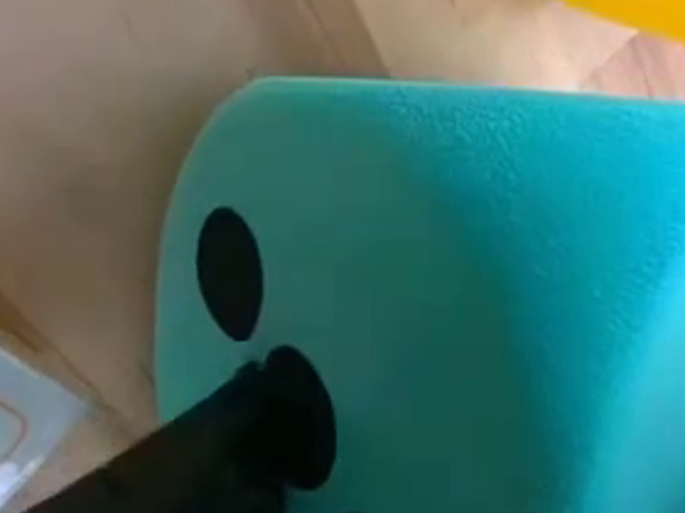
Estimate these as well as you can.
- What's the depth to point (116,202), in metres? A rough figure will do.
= 0.12
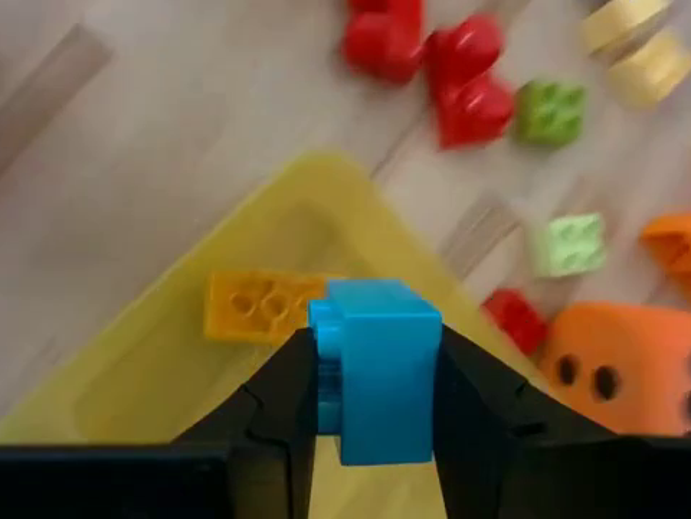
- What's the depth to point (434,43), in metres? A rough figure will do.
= 0.26
